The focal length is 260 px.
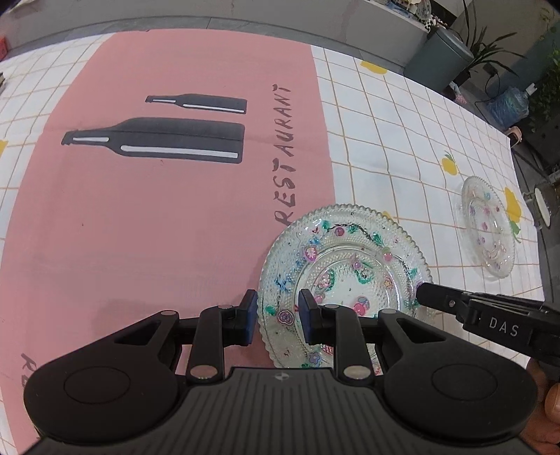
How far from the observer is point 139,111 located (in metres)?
0.202

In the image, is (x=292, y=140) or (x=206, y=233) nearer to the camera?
(x=206, y=233)

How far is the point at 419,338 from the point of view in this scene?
0.256 feet

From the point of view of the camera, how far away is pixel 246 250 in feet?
0.622

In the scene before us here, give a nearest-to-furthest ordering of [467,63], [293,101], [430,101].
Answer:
[293,101]
[430,101]
[467,63]

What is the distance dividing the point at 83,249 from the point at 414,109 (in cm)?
44.3

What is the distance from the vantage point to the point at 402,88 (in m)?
0.342

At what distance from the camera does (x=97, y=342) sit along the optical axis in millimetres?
61

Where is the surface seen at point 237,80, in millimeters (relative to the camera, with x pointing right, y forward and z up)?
(-47, 246, 167)

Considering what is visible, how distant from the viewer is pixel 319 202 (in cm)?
22.1

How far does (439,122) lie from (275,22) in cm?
112.4

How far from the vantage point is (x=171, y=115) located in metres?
0.210

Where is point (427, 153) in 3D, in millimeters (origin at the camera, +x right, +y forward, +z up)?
(194, 297, 106)

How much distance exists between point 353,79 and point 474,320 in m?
0.328

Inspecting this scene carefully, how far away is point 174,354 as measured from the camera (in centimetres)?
8.0

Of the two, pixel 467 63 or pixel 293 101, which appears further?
pixel 467 63

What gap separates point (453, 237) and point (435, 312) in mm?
98

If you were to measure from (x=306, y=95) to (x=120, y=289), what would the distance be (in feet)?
0.869

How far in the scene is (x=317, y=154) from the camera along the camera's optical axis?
0.779 feet

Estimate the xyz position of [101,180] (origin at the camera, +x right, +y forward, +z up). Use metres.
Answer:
(-0.146, 0.173, 0.043)

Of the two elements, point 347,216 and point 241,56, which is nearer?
point 347,216

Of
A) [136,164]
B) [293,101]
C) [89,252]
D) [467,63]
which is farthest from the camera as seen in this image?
[467,63]

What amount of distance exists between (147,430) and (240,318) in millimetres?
71
